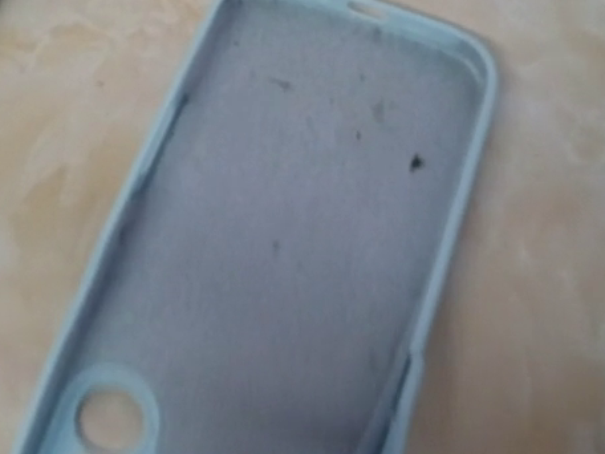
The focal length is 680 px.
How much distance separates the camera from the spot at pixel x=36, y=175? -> 6.5 in
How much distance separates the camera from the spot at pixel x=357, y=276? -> 6.3 in
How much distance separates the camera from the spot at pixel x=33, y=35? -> 7.0 in
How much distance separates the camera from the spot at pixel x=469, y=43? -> 6.7 in
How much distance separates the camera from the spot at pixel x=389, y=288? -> 6.2 in
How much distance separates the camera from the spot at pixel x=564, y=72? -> 6.9 in
